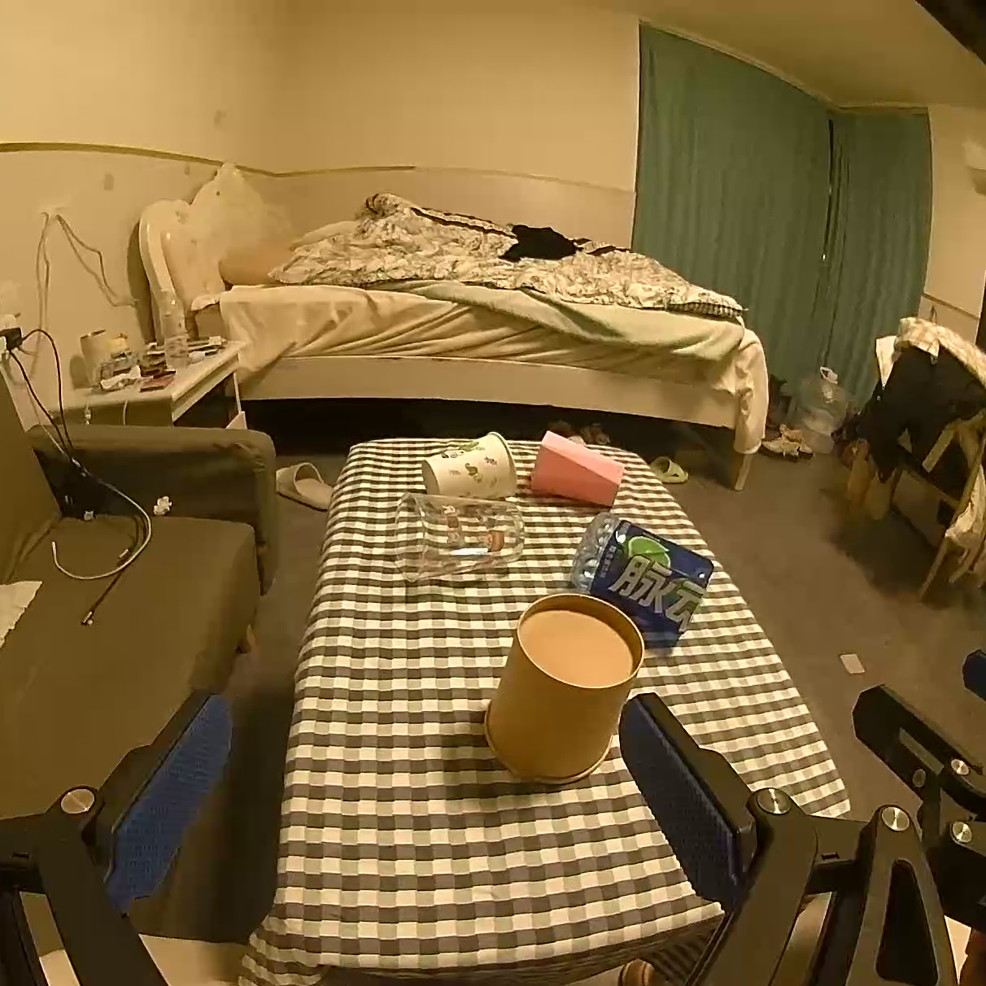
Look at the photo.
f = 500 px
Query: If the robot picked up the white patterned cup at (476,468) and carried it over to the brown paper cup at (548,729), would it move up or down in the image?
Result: down
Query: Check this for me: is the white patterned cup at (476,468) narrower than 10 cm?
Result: Yes.
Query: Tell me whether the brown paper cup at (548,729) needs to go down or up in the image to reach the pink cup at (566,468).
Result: up
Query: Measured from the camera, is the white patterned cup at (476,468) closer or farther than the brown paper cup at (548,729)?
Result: farther
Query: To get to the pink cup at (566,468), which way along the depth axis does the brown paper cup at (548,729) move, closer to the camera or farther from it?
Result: farther
